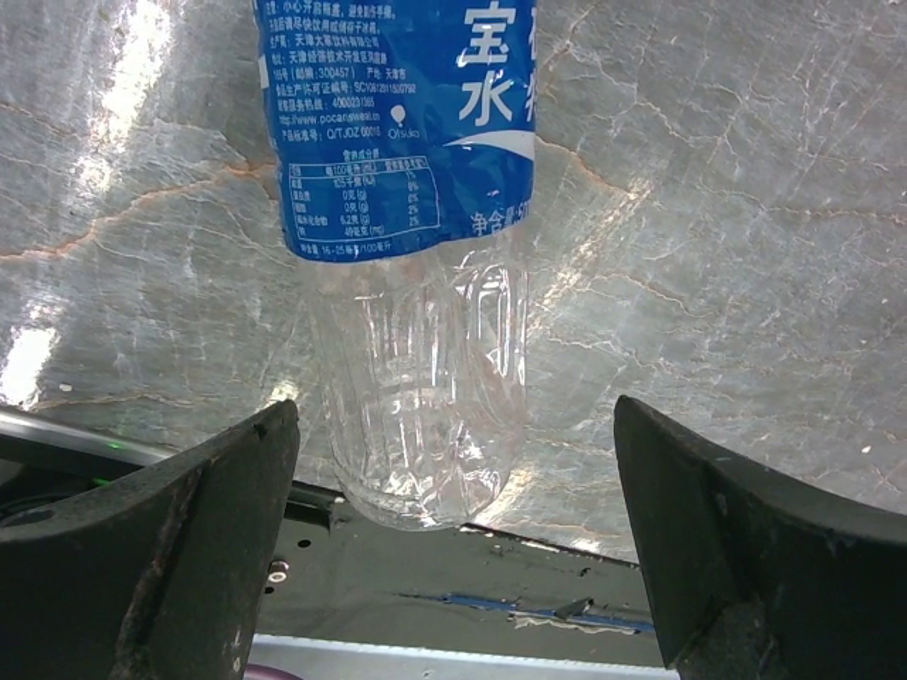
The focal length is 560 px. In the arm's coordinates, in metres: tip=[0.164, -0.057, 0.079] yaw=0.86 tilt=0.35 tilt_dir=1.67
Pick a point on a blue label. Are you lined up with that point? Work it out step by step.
Blue label: at (401, 99)
Going straight down, the gripper lands at: (407, 286)
Gap right in the image ~ -0.006 m
Gap up in the image ~ 0.076 m
Image right, in the arm's axes = (cos(yaw), sin(yaw)) = (cos(0.86), sin(0.86)) = (0.652, 0.758)
Image up, in the arm's axes = (-sin(yaw), cos(yaw)) = (-0.758, 0.652)
Move = gap right * image right + gap up * image up = -0.006 * (0.652, 0.758) + 0.076 * (-0.758, 0.652) = (-0.062, 0.045) m
Goal = tip + move = (0.164, -0.057) + (-0.062, 0.045) = (0.102, -0.012) m
Length of the move = sqrt((-0.062)**2 + 0.045**2) = 0.077 m
Lined up (within 0.02 m)? 0.077 >= 0.02, so no
